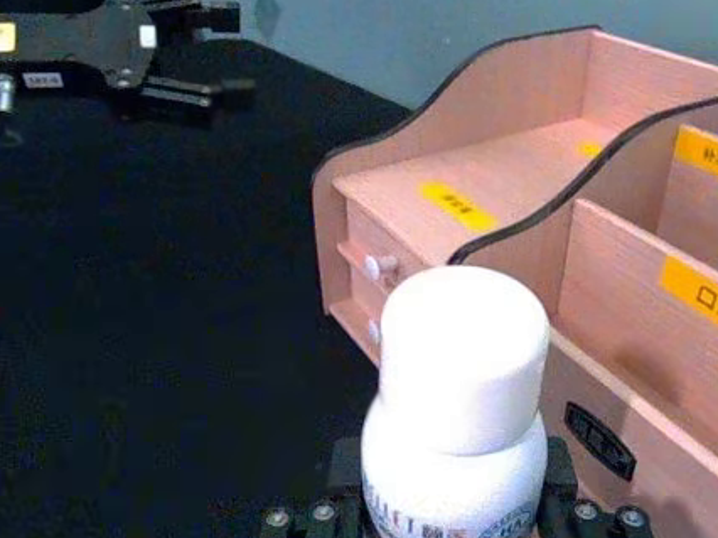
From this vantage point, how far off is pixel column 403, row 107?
Approximately 66.5 cm.

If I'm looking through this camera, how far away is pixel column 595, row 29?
I'd say 37.4 cm.

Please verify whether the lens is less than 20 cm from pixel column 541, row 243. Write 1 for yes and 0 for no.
0

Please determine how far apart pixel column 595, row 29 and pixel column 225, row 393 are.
Around 28.9 cm.

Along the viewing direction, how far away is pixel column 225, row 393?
Maybe 33.4 cm.

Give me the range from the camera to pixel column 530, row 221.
It's about 26.6 cm away.

